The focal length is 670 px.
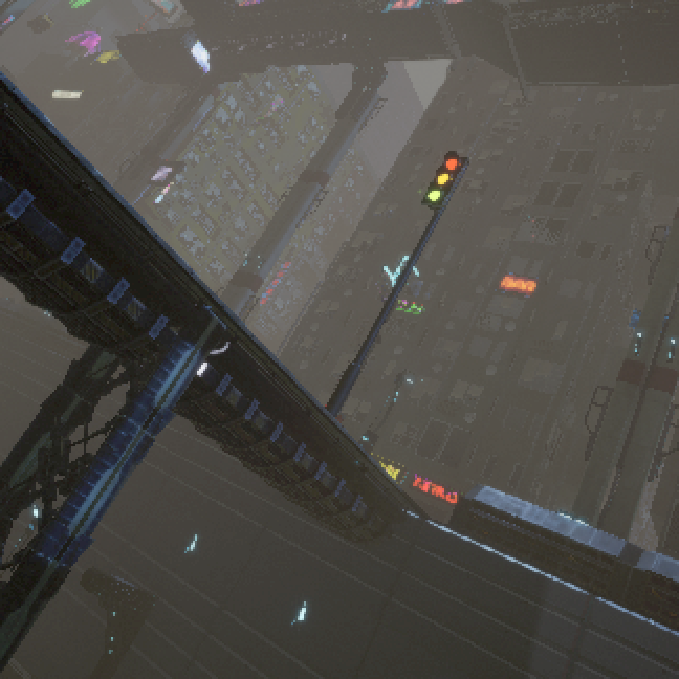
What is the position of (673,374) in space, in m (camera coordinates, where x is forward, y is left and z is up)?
(27.97, -13.73, -1.24)

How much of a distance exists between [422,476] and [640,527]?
1229 inches

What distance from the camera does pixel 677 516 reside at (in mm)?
30514

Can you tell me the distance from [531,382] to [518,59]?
18769 millimetres

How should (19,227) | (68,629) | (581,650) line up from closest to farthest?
(19,227) < (581,650) < (68,629)

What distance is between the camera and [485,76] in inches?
2095

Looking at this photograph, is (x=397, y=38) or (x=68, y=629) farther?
(x=397, y=38)

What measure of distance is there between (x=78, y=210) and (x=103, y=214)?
4.69ft

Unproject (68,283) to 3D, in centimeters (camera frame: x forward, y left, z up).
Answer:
(1302, 530, 115)

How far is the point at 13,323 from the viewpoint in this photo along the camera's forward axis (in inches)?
1749

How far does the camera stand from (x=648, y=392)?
28.1 m

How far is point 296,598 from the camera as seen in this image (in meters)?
25.6

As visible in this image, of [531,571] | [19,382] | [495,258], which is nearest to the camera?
[531,571]

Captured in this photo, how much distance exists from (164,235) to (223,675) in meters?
54.5

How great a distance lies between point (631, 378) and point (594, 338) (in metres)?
11.5

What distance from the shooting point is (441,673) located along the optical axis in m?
22.3

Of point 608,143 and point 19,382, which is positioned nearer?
point 19,382

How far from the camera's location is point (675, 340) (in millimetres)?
28686

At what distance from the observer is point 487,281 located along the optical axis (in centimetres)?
4336

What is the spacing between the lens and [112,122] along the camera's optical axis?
76524 millimetres

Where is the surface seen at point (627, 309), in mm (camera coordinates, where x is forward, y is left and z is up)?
(44604, -19106, 2268)

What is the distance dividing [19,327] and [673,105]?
1819 inches

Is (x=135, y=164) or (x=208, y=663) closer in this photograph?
(x=208, y=663)
